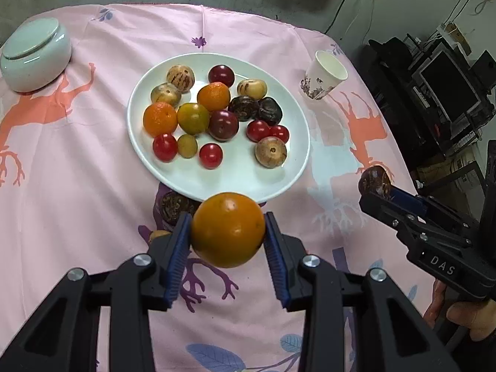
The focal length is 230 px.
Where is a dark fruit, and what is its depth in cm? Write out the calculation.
Position in the image: (222, 127)
Edges: (220, 140), (226, 110)
Size in the image = √((226 - 220)² + (140 - 110)²) = 31 px
Real size ≈ 3.9 cm
Depth = focal length × real size / size in the image = 230 × 3.9 / 31 = 28.9 cm
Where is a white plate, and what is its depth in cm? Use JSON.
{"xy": [241, 173], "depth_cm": 29.7}
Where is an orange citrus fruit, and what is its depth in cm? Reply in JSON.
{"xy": [214, 96], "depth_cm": 29.9}
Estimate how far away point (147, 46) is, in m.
0.361
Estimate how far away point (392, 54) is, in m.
0.940
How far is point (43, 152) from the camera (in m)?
0.233
